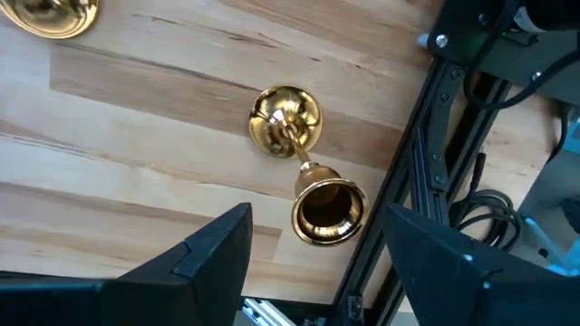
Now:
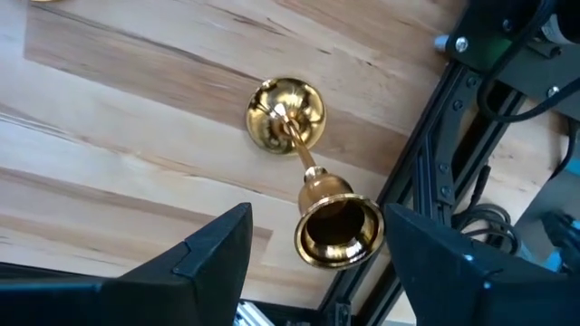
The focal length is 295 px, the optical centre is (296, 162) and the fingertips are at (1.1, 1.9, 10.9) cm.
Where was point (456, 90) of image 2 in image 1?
[441, 83]
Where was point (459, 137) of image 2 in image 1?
[451, 127]
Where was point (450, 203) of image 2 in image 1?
[445, 190]
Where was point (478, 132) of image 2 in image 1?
[469, 121]
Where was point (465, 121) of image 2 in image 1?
[455, 112]
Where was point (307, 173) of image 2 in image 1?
[302, 167]
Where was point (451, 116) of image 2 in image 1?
[439, 108]
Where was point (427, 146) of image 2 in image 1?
[419, 138]
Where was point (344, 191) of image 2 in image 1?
[333, 177]
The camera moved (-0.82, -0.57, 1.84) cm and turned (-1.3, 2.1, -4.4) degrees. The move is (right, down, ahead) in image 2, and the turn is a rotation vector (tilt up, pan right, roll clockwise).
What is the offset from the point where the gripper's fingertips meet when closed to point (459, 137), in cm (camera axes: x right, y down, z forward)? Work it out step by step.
Same point in image 1: (451, 127)
Lens distortion: small
Without the rotation = (451, 127) rotated by (1.3, -2.1, 4.4) degrees = (440, 132)
Disparity in x = 440 - 459 = -19 px
Pixels from centre = 440 - 296 = 144 px
Depth = (focal length × move right - pixels from centre × move ahead) / disparity = (295 × (-0.82) - 144 × 1.84) / (-19) = (-241.9 - 264.96) / (-19) = -506.86 / (-19) = 26.7 cm
Right of the camera ≈ 14.9 cm
Down from the camera ≈ -2.3 cm
From the fingertips = (right, down, depth) - fingertips = (14.9, -2.3, 26.7) - (1.1, 1.9, 10.9) = (13.8, -4.2, 15.8) cm
Is that point where the fingertips would close? no
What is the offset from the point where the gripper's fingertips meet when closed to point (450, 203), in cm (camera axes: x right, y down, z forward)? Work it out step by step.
Same point in image 1: (445, 190)
Lens distortion: small
Without the rotation = (445, 190) rotated by (1.3, -2.1, 4.4) degrees = (429, 194)
Disparity in x = 429 - 450 = -21 px
Pixels from centre = 429 - 296 = 133 px
Depth = (focal length × move right - pixels from centre × move ahead) / disparity = (295 × (-0.82) - 133 × 1.84) / (-21) = (-241.9 - 244.72) / (-21) = -486.62 / (-21) = 23.2 cm
Right of the camera = (x - centre x) × depth / focal length = (450 - 296) × 23.2 / 295 = 12.1 cm
Down from the camera = (y - centre y) × depth / focal length = (203 - 162) × 23.2 / 295 = 3.2 cm
From the fingertips = (right, down, depth) - fingertips = (12.1, 3.2, 23.2) - (1.1, 1.9, 10.9) = (11.0, 1.3, 12.3) cm
Is that point where the fingertips would close? no
